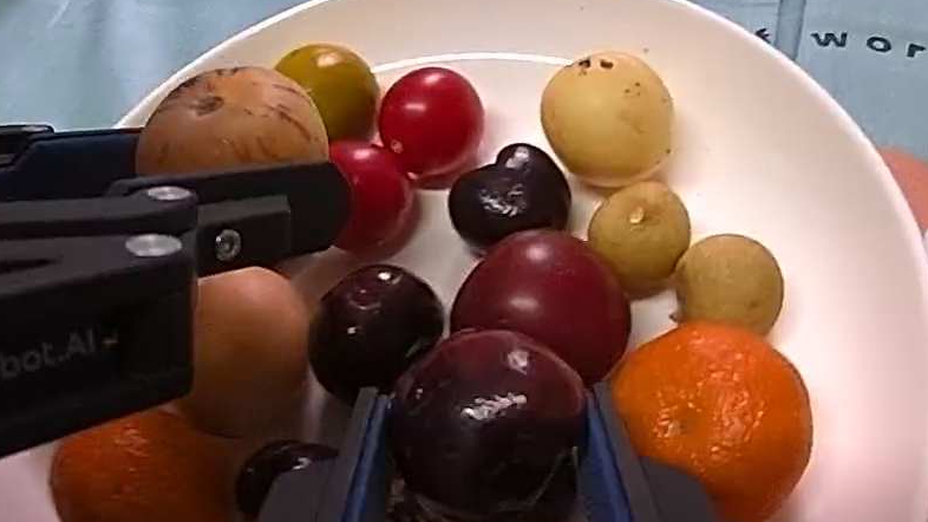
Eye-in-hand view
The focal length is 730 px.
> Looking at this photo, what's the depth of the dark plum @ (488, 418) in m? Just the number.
0.108
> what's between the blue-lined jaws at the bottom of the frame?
a dark purple, plum-like fruit
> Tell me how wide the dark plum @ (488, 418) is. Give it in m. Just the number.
0.029
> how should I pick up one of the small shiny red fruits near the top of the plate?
Close slowly with light force, since the smooth skin could slip or split, and watch for the fruit right next to it.
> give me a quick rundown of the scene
A white plate on a light blue printed surface holds a mix of small round fruit in orange, red, yellow, tan and dark purple. A black robot arm or gripper part with visible screws reaches in from the left, over some of the fruit. A pair of dark jaws with blue inner faces comes up from the bottom edge.
